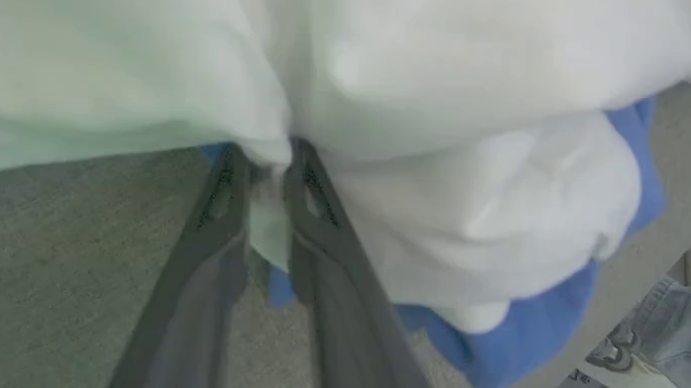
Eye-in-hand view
Estimate how far from the lens the spot at (x=20, y=317) is.
104 millimetres
how far the spot at (x=51, y=349) from the spot at (x=6, y=203)
34 millimetres
What's the range from the camera to the spot at (x=45, y=373)?
107 millimetres
Compute the depth of the spot at (x=150, y=212) in camera coordinates.
115 millimetres
